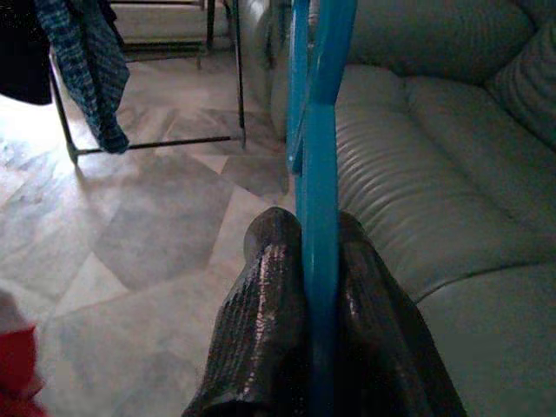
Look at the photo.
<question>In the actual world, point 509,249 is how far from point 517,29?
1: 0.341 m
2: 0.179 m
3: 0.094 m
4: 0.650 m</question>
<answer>4</answer>
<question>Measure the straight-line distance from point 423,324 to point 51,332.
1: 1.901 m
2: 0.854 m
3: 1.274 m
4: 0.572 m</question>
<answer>2</answer>
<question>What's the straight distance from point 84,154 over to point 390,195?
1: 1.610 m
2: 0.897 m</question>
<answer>2</answer>
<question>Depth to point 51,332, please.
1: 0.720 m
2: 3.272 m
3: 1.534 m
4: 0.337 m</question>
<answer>1</answer>
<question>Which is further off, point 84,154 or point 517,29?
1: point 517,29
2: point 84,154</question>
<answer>2</answer>
